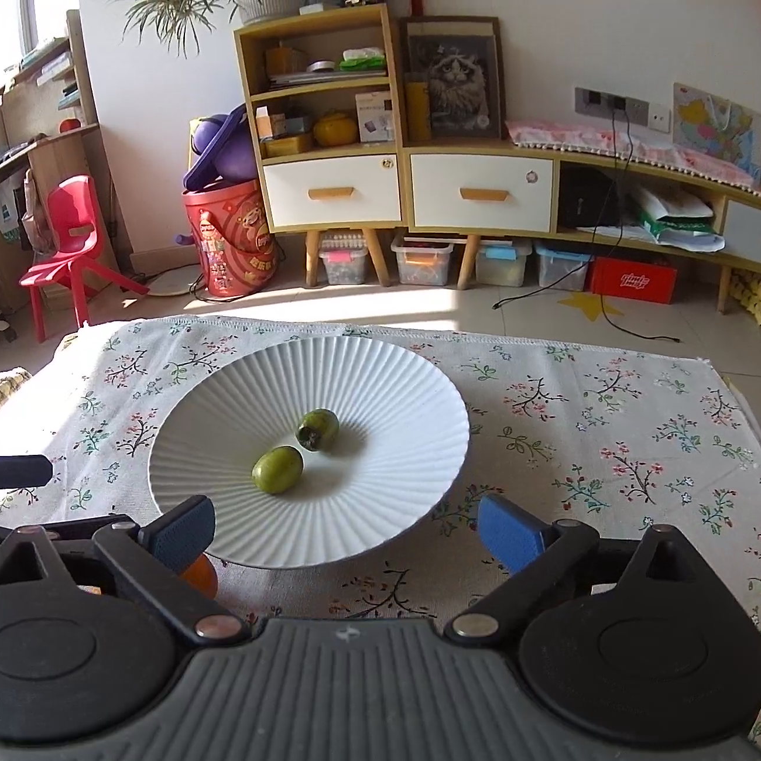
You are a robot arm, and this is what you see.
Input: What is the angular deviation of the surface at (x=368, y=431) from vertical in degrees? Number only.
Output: 64
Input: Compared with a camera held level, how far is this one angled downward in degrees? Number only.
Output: 38
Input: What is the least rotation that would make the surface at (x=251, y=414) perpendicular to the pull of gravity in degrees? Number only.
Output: 25
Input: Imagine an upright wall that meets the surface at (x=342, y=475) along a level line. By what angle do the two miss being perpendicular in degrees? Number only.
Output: 12
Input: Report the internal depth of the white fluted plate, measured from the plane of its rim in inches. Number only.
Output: 1.4
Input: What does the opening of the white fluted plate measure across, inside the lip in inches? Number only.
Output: 7.4
